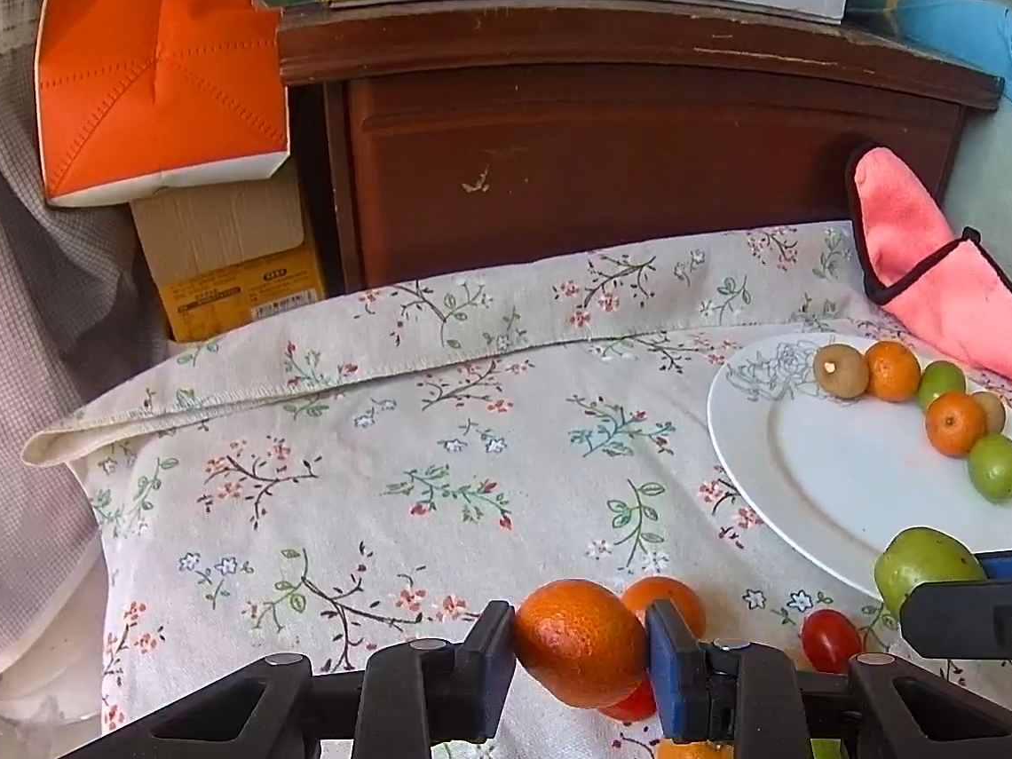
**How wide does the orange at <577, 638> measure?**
Looks like 3.2cm.

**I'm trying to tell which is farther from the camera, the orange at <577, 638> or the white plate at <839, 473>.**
Probably the white plate.

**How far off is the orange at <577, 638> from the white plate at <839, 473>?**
They're about 19.1cm apart.

